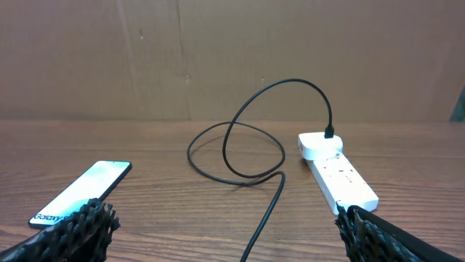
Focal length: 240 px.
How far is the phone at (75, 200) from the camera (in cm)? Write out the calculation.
True size: about 15.3 cm
Opposite edges: (46, 226), (121, 161)
Size in pixels = sqrt((121 - 46)^2 + (226 - 161)^2) = 99 px
Depth = focal length * true size / size in pixels = 240 * 15.3 / 99 = 37.1 cm
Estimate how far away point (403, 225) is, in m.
0.303
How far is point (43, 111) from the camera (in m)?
0.688
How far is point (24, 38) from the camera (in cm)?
59.8
